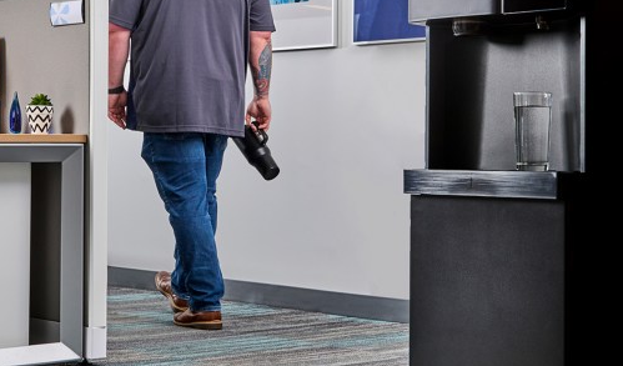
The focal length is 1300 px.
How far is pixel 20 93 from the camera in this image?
377 cm

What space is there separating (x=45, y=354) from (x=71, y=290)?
7.1 inches

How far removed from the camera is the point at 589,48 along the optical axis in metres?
1.99

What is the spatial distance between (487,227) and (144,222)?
145 inches

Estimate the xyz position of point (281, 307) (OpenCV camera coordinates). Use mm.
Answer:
(-112, 467, 4936)

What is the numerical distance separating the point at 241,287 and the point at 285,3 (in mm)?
1123

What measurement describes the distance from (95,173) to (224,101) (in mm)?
627

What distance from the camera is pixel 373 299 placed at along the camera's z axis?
15.0ft

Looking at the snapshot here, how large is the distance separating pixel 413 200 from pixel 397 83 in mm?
2314

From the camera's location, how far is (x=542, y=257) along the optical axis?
6.60 feet

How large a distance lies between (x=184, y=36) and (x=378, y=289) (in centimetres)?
116

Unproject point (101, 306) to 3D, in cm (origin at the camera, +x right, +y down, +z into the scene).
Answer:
(-57, 34, 360)

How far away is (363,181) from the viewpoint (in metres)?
4.65

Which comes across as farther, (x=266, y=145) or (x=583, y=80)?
(x=266, y=145)

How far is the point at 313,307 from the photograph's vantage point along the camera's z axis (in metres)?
4.82

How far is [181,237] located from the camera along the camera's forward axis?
13.5 feet

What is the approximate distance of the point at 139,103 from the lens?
4.04 metres

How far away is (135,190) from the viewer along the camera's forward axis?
571cm

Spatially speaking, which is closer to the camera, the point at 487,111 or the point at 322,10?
the point at 487,111

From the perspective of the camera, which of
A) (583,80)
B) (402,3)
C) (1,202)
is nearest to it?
(583,80)

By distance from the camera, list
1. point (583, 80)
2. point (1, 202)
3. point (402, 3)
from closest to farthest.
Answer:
point (583, 80)
point (1, 202)
point (402, 3)

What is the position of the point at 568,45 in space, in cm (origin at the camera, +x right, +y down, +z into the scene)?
(42, -22, 209)
